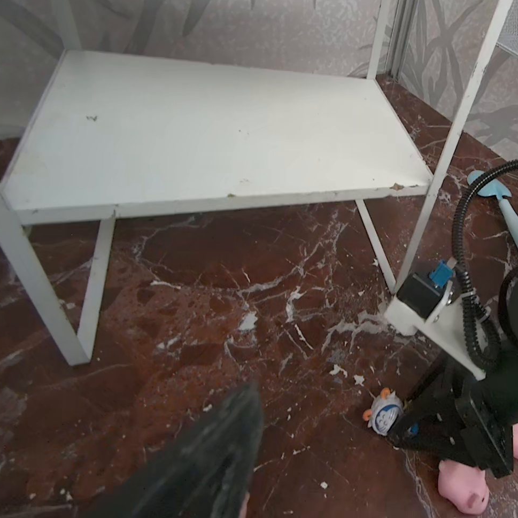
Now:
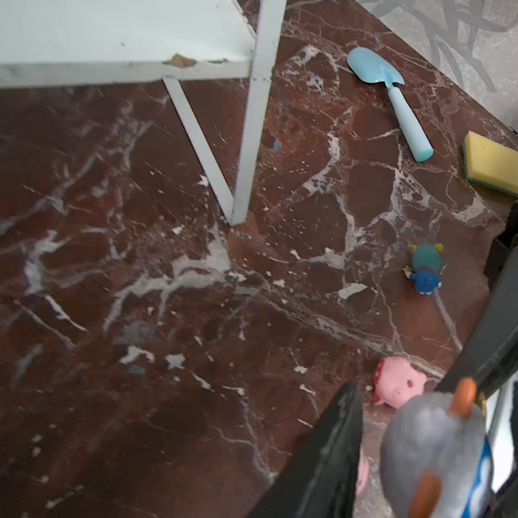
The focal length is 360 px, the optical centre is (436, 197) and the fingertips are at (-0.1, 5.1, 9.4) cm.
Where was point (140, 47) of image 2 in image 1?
[379, 180]
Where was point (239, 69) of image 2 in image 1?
[422, 190]
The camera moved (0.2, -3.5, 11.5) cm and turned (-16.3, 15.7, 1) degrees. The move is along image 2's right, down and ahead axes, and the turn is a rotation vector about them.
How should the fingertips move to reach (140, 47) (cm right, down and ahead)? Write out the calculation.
In image 1: (379, 180)
Lens distortion: small
Corrected for the turn = (379, 180) rotated by (16.3, -15.7, -1) degrees = (261, 68)
Disparity in x = 261 - 140 = 121 px
Pixels from centre = 261 - 436 = -175 px
Depth = (focal length * move right - pixels from centre * move ahead) / disparity = (360 * 0.2 - (-175) * 11.5) / 121 = (72 - (-2012.5)) / 121 = 2084.5 / 121 = 17.2 cm
Right of the camera ≈ -14.2 cm
Down from the camera ≈ -6.7 cm
Offset = (right, down, depth) - fingertips = (-14.2, -6.7, 17.2) - (-0.1, 5.1, 9.4) = (-14.1, -11.8, 7.8) cm
Between the fingers? no
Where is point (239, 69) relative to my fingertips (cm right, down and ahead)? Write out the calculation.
In image 1: (422, 190)
Lens distortion: small
Corrected for the turn = (422, 190) rotated by (16.3, -15.7, -1) degrees = (314, 81)
Disparity in x = 314 - 239 = 75 px
Pixels from centre = 314 - 436 = -122 px
Depth = (focal length * move right - pixels from centre * move ahead) / disparity = (360 * 0.2 - (-122) * 11.5) / 75 = (72 - (-1403)) / 75 = 1475 / 75 = 19.7 cm
Right of the camera ≈ -10.8 cm
Down from the camera ≈ -6.5 cm
Offset = (right, down, depth) - fingertips = (-10.8, -6.5, 19.7) - (-0.1, 5.1, 9.4) = (-10.7, -11.6, 10.3) cm
Between the fingers? no
